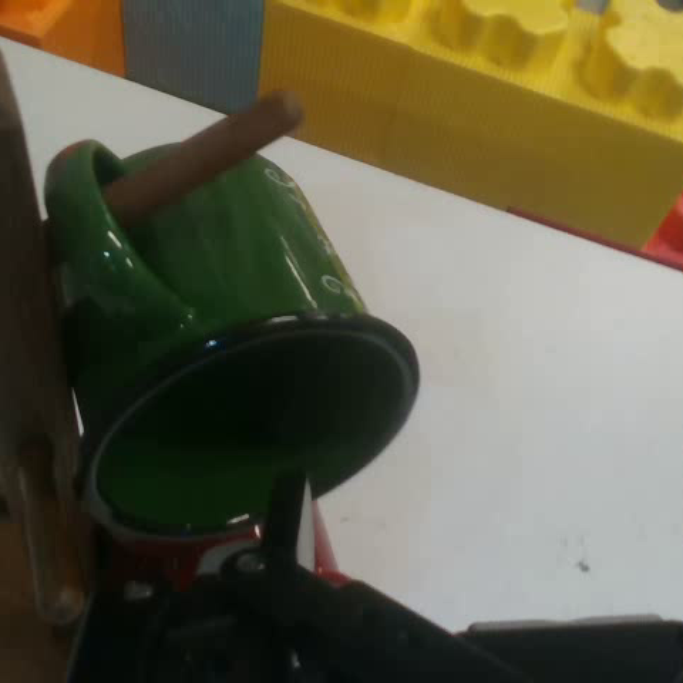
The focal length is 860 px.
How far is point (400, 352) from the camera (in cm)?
21.3
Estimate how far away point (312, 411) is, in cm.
25.3
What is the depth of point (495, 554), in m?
0.450
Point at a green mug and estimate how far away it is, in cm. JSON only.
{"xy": [259, 394], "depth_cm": 25.8}
